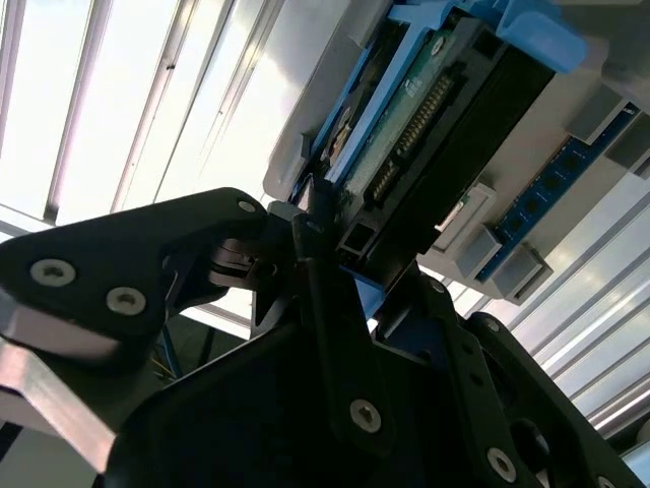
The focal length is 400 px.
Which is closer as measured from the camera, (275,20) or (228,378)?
(228,378)

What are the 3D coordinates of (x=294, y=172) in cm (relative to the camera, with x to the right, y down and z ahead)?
(-1.7, -4.0, 23.2)

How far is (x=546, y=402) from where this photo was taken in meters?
0.10

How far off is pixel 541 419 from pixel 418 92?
0.290ft

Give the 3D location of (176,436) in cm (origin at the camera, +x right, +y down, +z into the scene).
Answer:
(-2.1, 2.8, 5.8)

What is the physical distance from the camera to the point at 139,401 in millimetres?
66

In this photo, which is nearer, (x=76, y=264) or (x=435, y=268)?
(x=76, y=264)

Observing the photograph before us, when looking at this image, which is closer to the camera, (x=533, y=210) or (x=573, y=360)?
(x=533, y=210)

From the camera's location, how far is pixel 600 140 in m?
0.23

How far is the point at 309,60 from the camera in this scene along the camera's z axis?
23.0cm

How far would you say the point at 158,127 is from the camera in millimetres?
250

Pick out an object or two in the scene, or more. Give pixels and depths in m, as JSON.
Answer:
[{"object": "disk", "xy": [427, 113], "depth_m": 0.101}]

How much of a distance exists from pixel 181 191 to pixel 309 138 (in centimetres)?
9.6

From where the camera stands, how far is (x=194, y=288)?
10.4cm

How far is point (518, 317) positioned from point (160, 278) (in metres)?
0.33

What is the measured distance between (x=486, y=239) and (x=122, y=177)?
0.25 m

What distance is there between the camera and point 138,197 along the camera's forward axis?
275mm

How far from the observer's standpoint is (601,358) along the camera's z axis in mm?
362
